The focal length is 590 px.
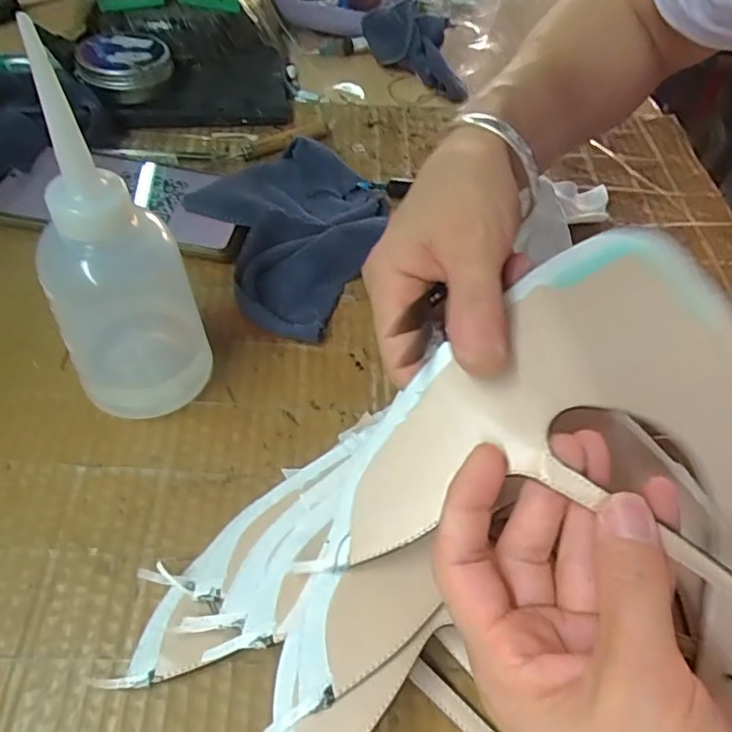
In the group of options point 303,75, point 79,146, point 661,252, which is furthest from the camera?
point 303,75

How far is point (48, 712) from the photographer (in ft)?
0.72

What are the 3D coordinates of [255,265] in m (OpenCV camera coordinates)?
(-0.065, -0.059, 0.347)

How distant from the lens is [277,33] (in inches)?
20.59

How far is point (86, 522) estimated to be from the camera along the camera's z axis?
26.6 centimetres

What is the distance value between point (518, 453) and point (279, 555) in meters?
0.11

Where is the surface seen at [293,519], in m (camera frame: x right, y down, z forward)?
(-0.031, 0.066, 0.253)

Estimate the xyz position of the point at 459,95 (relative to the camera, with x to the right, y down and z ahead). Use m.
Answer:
(0.083, -0.239, 0.518)

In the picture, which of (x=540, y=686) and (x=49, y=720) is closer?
(x=540, y=686)

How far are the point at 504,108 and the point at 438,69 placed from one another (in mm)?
263

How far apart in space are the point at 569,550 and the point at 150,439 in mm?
200

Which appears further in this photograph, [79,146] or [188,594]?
[188,594]

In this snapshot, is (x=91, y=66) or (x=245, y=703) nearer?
(x=245, y=703)

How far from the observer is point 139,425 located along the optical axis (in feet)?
0.96

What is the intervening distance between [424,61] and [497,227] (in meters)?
0.36

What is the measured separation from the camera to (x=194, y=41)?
474 millimetres

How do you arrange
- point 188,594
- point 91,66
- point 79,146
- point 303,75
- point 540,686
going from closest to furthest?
point 540,686, point 79,146, point 188,594, point 91,66, point 303,75

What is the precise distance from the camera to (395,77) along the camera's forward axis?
53.3 centimetres

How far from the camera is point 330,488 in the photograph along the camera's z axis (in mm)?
261

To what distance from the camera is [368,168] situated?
1.440 ft

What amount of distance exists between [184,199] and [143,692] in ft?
0.94

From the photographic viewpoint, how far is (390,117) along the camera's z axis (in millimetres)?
483

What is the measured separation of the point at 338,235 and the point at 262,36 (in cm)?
26.2
